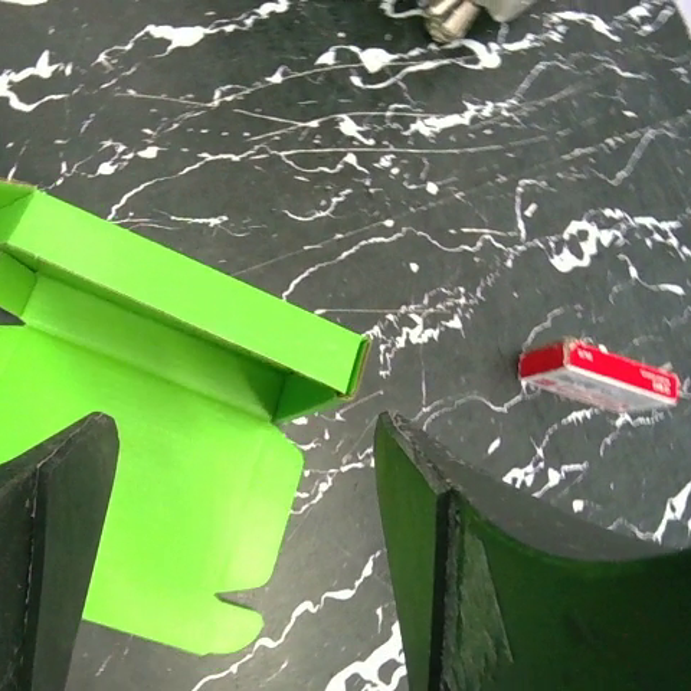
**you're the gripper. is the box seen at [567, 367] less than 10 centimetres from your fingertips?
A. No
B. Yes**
A.

